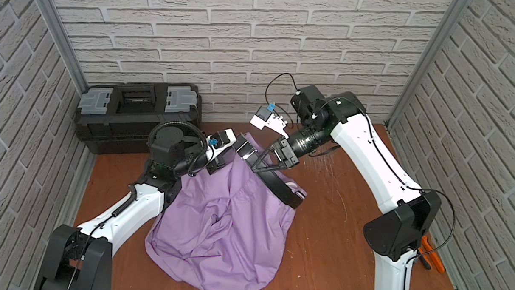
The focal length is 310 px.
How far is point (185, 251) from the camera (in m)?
0.869
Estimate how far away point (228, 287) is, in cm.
82.1
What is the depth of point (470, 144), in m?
0.860
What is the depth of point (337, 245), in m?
0.916
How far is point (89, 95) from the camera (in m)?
1.063
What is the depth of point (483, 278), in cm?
81.8
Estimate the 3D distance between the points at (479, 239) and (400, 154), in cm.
42.7
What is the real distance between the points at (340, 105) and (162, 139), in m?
0.361
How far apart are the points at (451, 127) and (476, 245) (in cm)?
34.3
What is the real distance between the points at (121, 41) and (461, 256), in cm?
123.5
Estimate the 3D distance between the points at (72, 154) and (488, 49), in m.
1.302
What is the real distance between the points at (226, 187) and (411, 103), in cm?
80.4
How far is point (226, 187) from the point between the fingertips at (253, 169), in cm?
16.1
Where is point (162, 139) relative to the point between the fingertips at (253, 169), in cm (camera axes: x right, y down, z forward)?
-19.3, -6.7, -6.9
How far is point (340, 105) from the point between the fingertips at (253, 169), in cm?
23.8
